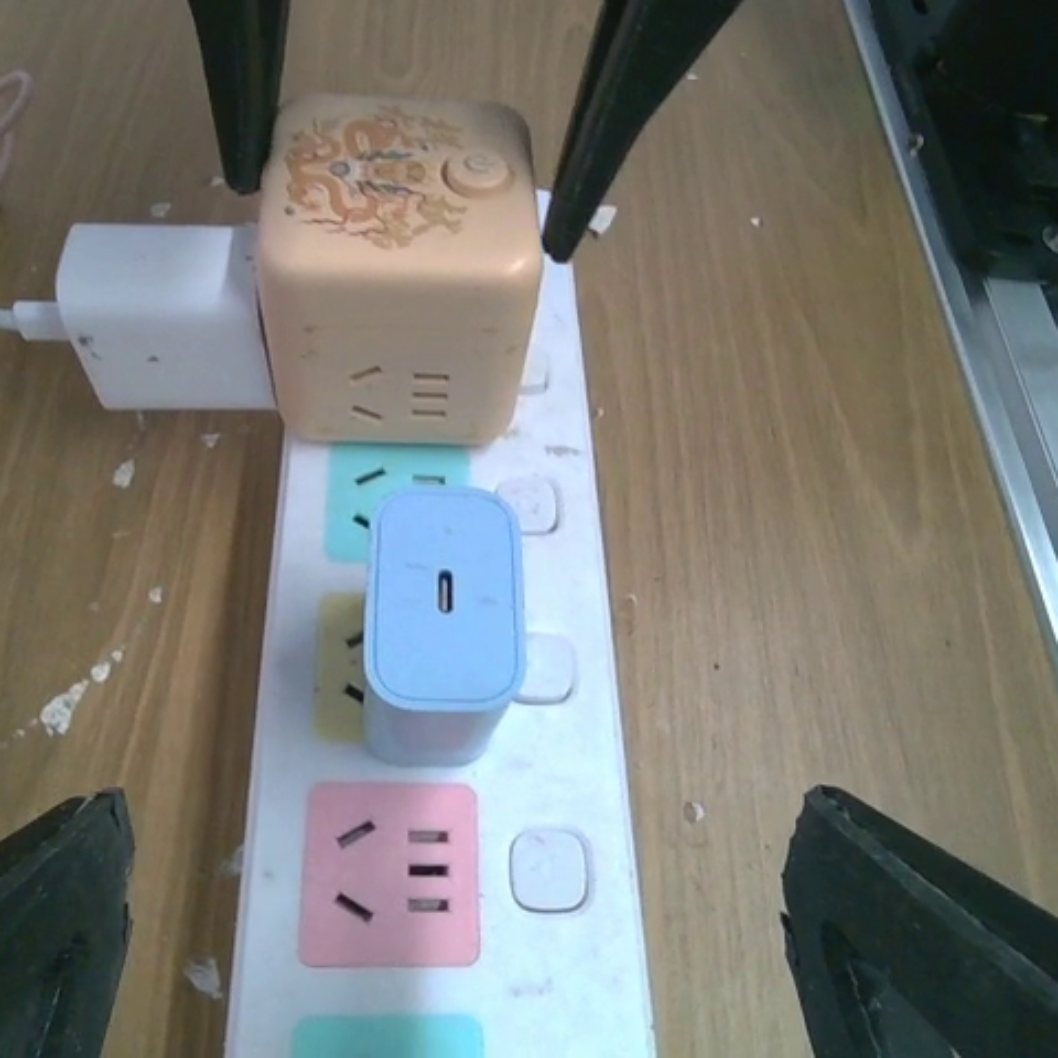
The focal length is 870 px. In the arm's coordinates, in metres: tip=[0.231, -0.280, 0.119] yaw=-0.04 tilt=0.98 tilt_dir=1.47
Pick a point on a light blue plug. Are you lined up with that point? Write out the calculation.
Light blue plug: at (444, 605)
Going straight down, the gripper lands at: (422, 927)
Offset right in the picture ~ 0.002 m
Offset up in the picture ~ 0.048 m
Picture right, in the arm's axes = (cos(yaw), sin(yaw)) = (cos(-0.04), sin(-0.04)) = (0.999, -0.040)
Picture up, in the arm's axes = (-sin(yaw), cos(yaw)) = (0.040, 0.999)
Move = offset right * picture right + offset up * picture up = 0.002 * (0.999, -0.040) + 0.048 * (0.040, 0.999) = (0.004, 0.048) m
Goal = tip + move = (0.231, -0.280) + (0.004, 0.048) = (0.235, -0.232) m
Length of the move = sqrt(0.004**2 + 0.048**2) = 0.048 m
Lined up (within 0.02 m)? 0.048 >= 0.02, so no
